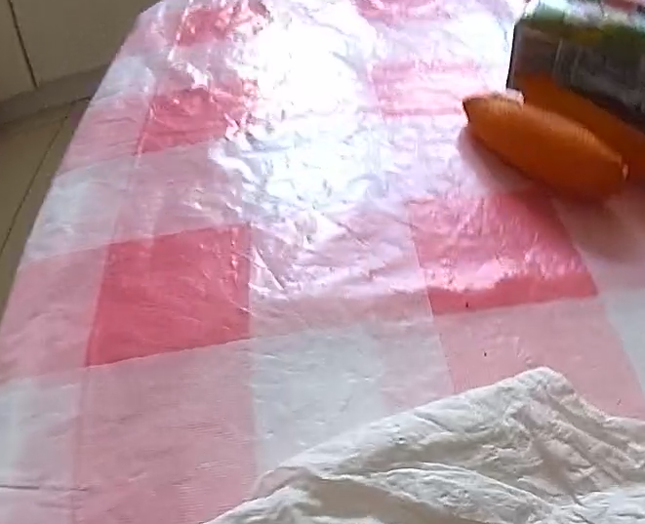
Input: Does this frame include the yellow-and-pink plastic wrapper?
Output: no
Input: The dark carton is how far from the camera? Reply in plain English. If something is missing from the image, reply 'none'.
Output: The picture puts the dark carton at a depth of 0.217 m.
